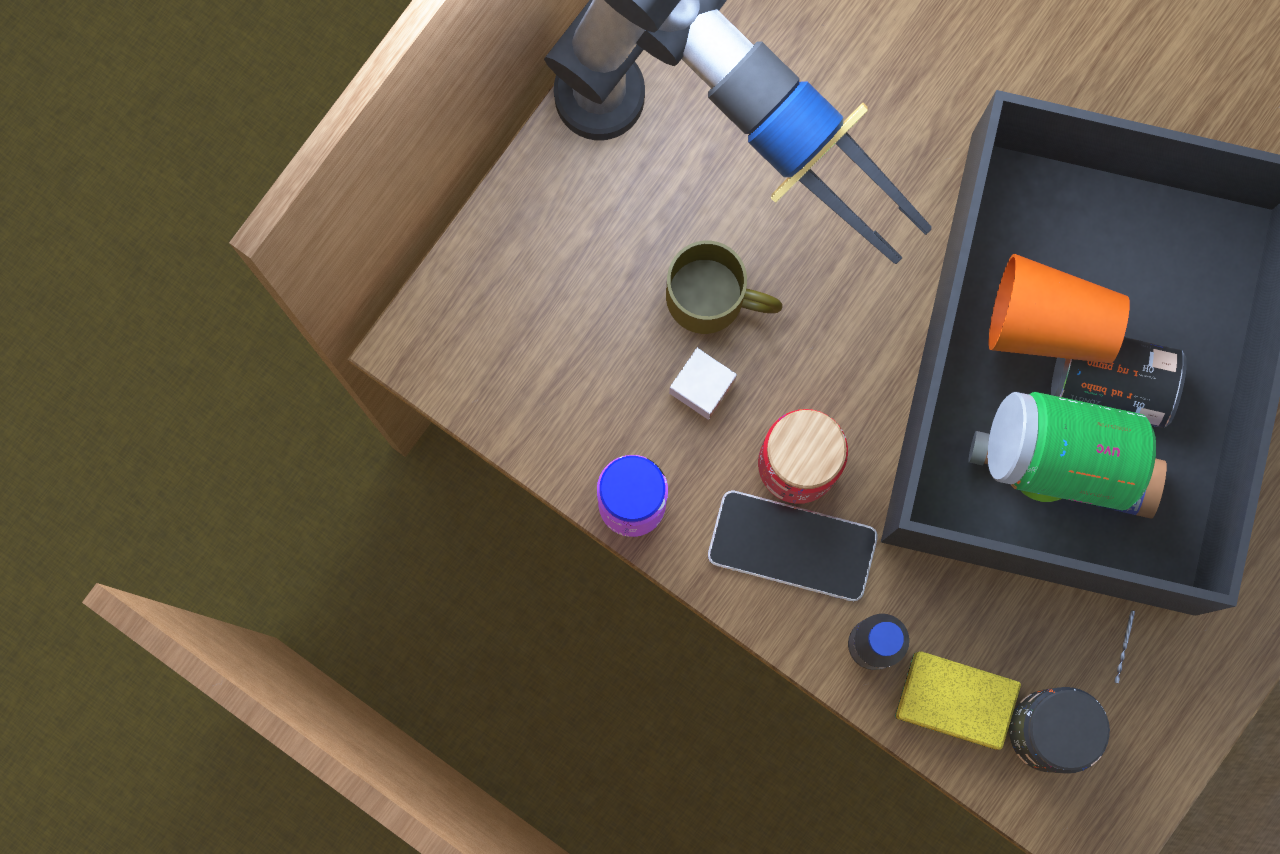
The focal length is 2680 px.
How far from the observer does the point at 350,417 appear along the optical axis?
3.385 m

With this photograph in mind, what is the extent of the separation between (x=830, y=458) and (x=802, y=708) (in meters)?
1.019

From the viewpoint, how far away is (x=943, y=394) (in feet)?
8.238

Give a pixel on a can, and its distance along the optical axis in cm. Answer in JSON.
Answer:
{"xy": [1127, 380], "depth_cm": 243.9}

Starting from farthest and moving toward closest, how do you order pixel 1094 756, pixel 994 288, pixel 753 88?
1. pixel 994 288
2. pixel 1094 756
3. pixel 753 88

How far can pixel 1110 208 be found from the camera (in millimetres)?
2532

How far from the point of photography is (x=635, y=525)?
7.764 feet

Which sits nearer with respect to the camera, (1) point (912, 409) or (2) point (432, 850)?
(2) point (432, 850)

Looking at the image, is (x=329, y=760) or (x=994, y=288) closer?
(x=329, y=760)

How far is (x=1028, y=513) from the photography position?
2.498 meters

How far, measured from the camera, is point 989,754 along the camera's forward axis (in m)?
2.474

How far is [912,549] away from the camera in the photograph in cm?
249.3

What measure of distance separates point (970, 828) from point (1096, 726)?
39.12 inches

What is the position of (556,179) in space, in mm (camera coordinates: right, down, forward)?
(-79, -235, 2537)

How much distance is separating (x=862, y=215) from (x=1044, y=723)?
0.514 meters

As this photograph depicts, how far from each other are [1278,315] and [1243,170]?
138 mm

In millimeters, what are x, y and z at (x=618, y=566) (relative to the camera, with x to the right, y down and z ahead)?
(-27, 175, 3363)

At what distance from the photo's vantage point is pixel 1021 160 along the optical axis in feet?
8.326
